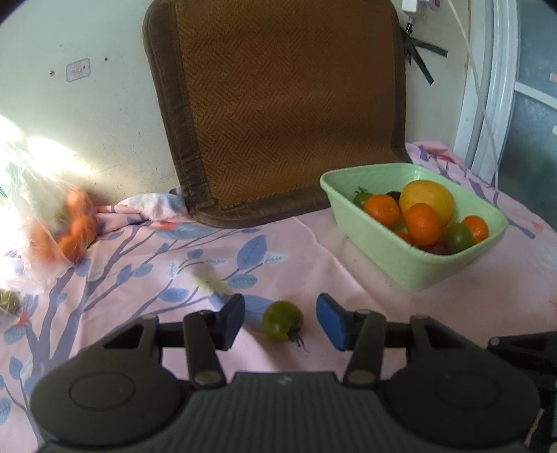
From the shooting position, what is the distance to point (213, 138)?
305mm

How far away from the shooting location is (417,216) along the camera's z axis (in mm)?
194

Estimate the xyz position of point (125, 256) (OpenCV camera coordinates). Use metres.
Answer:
(-0.172, 0.018, 0.243)

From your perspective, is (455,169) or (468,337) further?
(455,169)

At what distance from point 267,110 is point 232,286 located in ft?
0.752

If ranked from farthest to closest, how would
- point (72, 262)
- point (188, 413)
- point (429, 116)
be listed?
1. point (429, 116)
2. point (72, 262)
3. point (188, 413)

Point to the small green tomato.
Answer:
(283,320)

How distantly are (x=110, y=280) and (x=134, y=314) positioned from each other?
0.061 metres

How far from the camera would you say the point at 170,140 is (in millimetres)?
287

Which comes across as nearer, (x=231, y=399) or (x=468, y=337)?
(x=231, y=399)

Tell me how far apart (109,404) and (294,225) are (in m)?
0.257

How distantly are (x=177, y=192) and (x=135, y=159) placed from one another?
0.075 m

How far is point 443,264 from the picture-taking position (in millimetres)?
162

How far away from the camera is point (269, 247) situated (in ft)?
0.835

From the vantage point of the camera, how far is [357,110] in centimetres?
35.2

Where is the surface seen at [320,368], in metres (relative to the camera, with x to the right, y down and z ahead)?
(0.023, 0.082, 0.150)

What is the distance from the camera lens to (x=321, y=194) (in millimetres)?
331

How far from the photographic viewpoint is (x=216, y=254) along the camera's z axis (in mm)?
244
